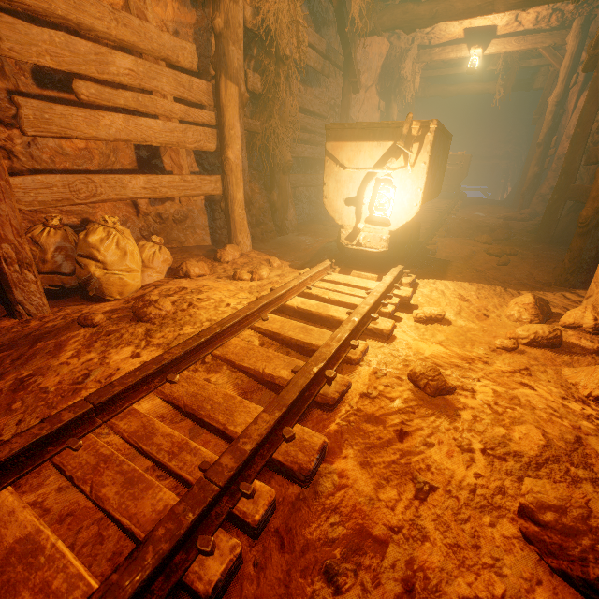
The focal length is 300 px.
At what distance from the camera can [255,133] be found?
4.59 metres

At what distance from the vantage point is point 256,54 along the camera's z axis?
14.4ft

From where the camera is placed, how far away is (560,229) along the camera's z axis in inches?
232

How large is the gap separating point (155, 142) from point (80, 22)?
3.22 ft

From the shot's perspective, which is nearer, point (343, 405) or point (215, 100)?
point (343, 405)

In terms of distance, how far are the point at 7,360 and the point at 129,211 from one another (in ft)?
8.34

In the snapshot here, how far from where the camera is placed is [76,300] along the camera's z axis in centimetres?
273

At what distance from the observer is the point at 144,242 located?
3.29 meters

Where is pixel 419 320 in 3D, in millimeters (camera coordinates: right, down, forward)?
(1041, 182, 2592)

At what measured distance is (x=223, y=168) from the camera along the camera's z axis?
12.9 feet

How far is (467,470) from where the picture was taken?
115 centimetres

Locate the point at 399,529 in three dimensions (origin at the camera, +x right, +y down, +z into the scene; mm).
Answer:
(330, 761, 992)

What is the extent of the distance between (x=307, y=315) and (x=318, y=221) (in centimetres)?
548

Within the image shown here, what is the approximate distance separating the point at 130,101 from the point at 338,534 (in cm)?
372

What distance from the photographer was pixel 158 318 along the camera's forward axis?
2.21m

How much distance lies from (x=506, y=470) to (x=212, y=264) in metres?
3.65

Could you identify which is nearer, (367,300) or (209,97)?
(367,300)

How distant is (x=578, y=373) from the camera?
70.5 inches

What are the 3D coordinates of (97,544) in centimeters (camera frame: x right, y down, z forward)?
(-64, 78, 95)

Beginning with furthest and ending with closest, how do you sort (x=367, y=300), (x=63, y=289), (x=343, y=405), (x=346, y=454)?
1. (x=63, y=289)
2. (x=367, y=300)
3. (x=343, y=405)
4. (x=346, y=454)

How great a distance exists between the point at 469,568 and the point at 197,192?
4.02m

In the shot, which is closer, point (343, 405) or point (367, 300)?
point (343, 405)

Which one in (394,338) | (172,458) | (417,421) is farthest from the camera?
(394,338)
